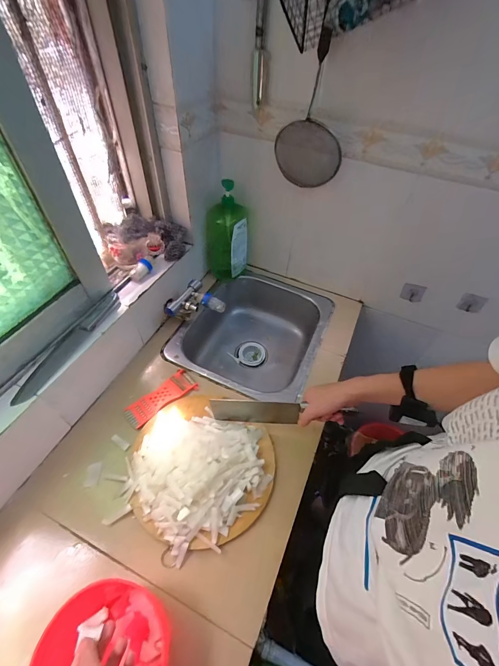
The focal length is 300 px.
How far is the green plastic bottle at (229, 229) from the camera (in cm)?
88.8
